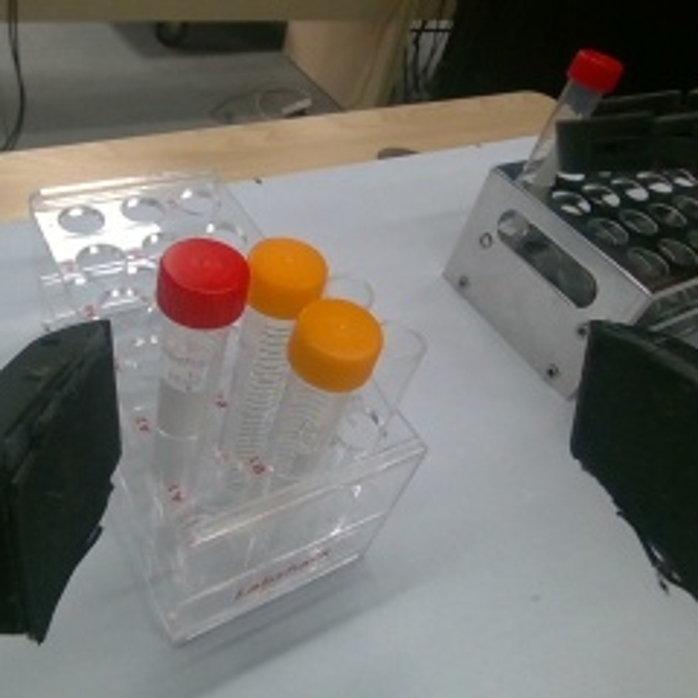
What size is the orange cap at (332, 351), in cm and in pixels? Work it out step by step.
True span ~ 2.2 cm
Edges: (318, 388), (351, 304)
Apparent span = sqrt((351 - 318)**2 + (388 - 304)**2) = 90 px
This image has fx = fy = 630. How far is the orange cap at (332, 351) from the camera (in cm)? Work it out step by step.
Depth = focal length * true span / apparent span = 630 * 2.2 / 90 = 15.4 cm
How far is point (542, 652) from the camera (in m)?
0.23
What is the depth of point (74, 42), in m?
2.08
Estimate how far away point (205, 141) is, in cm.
46.9
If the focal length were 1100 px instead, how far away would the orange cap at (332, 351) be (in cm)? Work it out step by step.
Depth = focal length * true span / apparent span = 1100 * 2.2 / 90 = 26.9 cm
